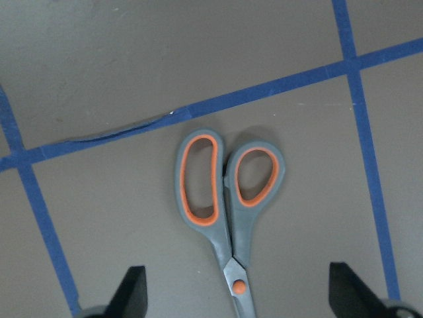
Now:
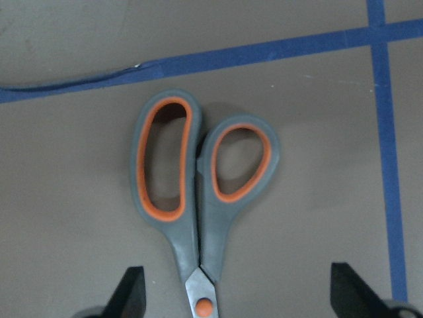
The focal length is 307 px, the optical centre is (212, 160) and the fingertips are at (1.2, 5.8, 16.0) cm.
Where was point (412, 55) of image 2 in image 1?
[380, 78]
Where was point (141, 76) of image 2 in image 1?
[175, 119]
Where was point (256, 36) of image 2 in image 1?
[258, 78]
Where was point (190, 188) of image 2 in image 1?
[221, 199]
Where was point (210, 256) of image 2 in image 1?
[240, 248]
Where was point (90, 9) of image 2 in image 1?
[132, 75]
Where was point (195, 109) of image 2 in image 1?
[219, 141]
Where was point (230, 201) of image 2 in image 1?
[251, 205]
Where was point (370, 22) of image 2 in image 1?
[344, 57]
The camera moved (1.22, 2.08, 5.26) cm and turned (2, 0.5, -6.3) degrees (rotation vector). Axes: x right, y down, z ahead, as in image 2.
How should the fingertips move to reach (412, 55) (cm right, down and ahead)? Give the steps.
Match in image 1: (380, 78)
Lens distortion: small
With the camera's turn undone = (380, 78) rotated by (-2, -0.5, 6.3) degrees = (383, 108)
Shift in y = 108 - 55 = 53 px
Pixels from centre = 108 - 160 = -52 px
Depth = (focal length * move down - pixels from centre * move ahead) / shift = (307 * 2.08 - (-52) * 5.26) / 53 = (638.56 - (-273.52)) / 53 = 912.08 / 53 = 17.2 cm
Right of the camera = (x - centre x) * depth / focal length = (412 - 212) * 17.2 / 307 = 11.2 cm
Down from the camera = (y - centre y) * depth / focal length = (55 - 160) * 17.2 / 307 = -5.9 cm
From the fingertips = (right, down, depth) - fingertips = (11.2, -5.9, 17.2) - (1.2, 5.8, 16.0) = (10.0, -11.7, 1.2) cm
Between the fingers? no
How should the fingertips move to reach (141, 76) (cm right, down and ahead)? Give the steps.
Match in image 1: (175, 119)
Lens distortion: small
With the camera's turn undone = (175, 119) rotated by (-2, -0.5, 6.3) degrees = (177, 126)
Shift in y = 126 - 76 = 50 px
Pixels from centre = 126 - 160 = -34 px
Depth = (focal length * move down - pixels from centre * move ahead) / shift = (307 * 2.08 - (-34) * 5.26) / 50 = (638.56 - (-178.84)) / 50 = 817.4 / 50 = 16.3 cm
Right of the camera = (x - centre x) * depth / focal length = (141 - 212) * 16.3 / 307 = -3.8 cm
Down from the camera = (y - centre y) * depth / focal length = (76 - 160) * 16.3 / 307 = -4.5 cm
From the fingertips = (right, down, depth) - fingertips = (-3.8, -4.5, 16.3) - (1.2, 5.8, 16.0) = (-5.0, -10.3, 0.3) cm
Between the fingers? no
